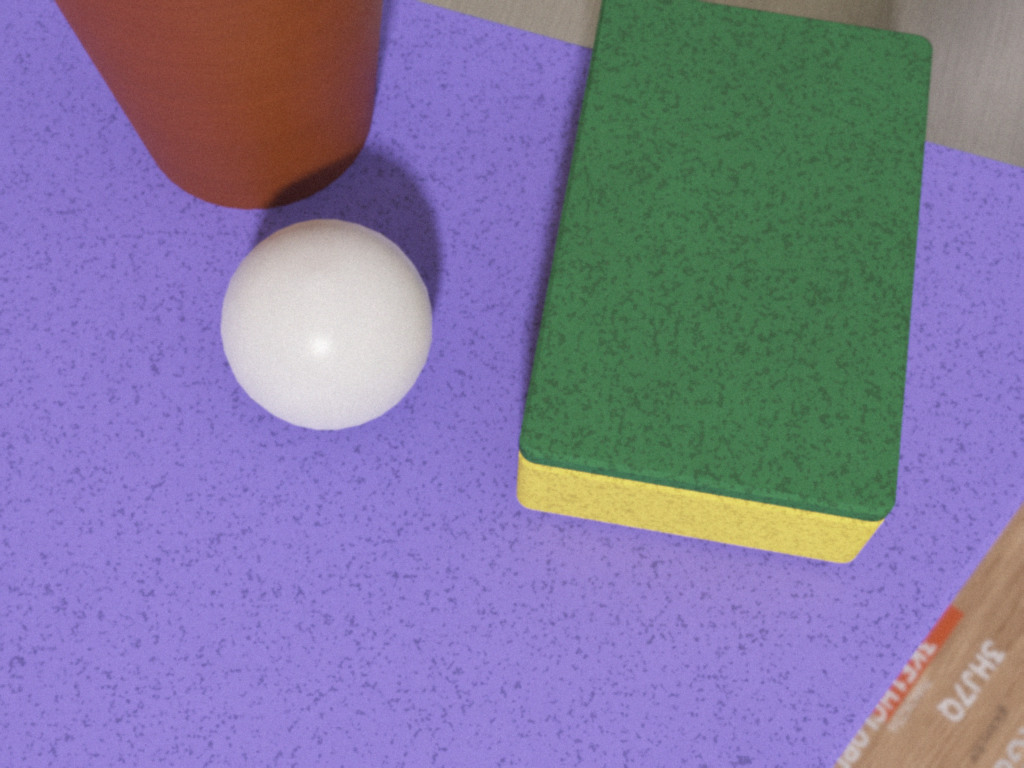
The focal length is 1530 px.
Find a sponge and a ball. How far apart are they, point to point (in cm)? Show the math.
Sponge: at (732, 280), depth: about 30.4 cm
Ball: at (326, 324), depth: about 29.2 cm
Difference in the image plane: about 8.0 cm
Depth difference = 30.4 - 29.2 = 1.2 cm
Distance = sqrt(difference in the image plane^2 + depth difference^2) = sqrt(8.0^2 + 1.2^2) = 8.1 cm
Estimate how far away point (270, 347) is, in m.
0.29
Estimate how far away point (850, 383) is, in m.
0.30
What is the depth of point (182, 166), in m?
0.33
